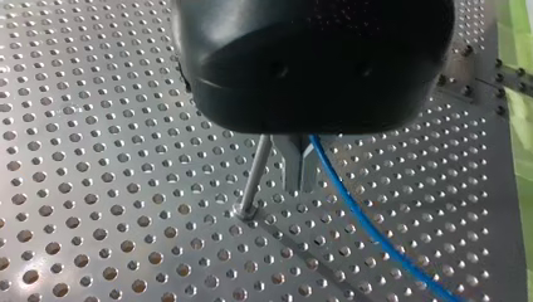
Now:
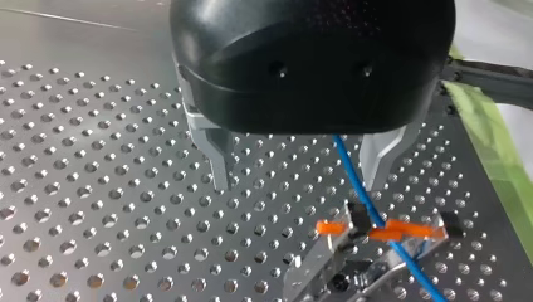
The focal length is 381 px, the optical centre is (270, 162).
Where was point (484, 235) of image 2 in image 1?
[485, 213]
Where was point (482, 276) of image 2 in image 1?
[465, 239]
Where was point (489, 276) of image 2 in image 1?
[473, 242]
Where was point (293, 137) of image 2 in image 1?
hidden
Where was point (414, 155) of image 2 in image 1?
[444, 133]
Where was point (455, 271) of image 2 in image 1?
[439, 225]
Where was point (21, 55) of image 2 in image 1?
out of view
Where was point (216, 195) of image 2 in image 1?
hidden
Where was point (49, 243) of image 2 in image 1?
[130, 95]
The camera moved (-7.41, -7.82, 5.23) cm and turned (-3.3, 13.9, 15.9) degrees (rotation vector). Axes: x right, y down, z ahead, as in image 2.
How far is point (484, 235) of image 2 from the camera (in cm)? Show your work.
Same point in image 1: (485, 213)
Lens distortion: small
With the camera's turn undone = (485, 213) rotated by (3.3, -13.9, -15.9) degrees = (379, 144)
Disparity in x = 379 − 484 = -105 px
Pixels from centre = 379 − 270 = 109 px
Depth = (focal length × move right − pixels from centre × move ahead) ÷ disparity = (381 × (-7.41) − 109 × 5.23) ÷ (-105) = (-2823.21 − 570.07) ÷ (-105) = -3393.28 ÷ (-105) = 32.3 cm
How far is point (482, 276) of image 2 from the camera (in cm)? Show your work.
Same point in image 1: (465, 239)
Lens distortion: small
With the camera's turn undone = (465, 239) rotated by (3.3, -13.9, -15.9) degrees = (369, 172)
Disparity in x = 369 − 482 = -113 px
Pixels from centre = 369 − 270 = 99 px
Depth = (focal length × move right − pixels from centre × move ahead) ÷ disparity = (381 × (-7.41) − 99 × 5.23) ÷ (-113) = (-2823.21 − 517.77) ÷ (-113) = -3340.98 ÷ (-113) = 29.6 cm
